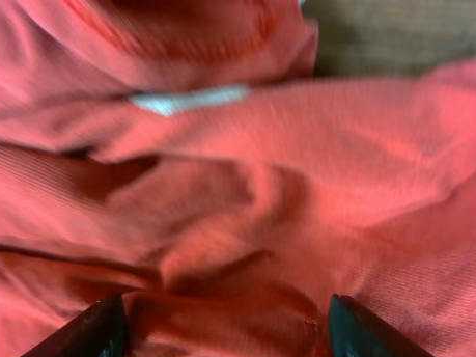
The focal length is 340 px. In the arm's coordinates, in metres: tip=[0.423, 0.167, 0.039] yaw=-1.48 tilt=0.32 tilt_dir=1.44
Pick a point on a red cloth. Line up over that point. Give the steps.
Red cloth: pixel (367, 188)
Where the gripper would land: (238, 298)
Error right in the image ≈ 0.032 m
Error up in the image ≈ 0.034 m
Image right, in the arm's axes = (cos(yaw), sin(yaw)) = (cos(-1.48), sin(-1.48)) = (0.091, -0.996)
Image up, in the arm's axes = (-sin(yaw), cos(yaw)) = (0.996, 0.091)
Move = error right × image right + error up × image up = 0.032 × (0.091, -0.996) + 0.034 × (0.996, 0.091) = (0.037, -0.029) m
Goal = tip + move = (0.423, 0.167) + (0.037, -0.029) = (0.460, 0.138) m
Distance to move = √(0.037² + (-0.029)²) = 0.047 m
Lined up before the move (within 0.02 m)? 0.047 ≥ 0.02, so no
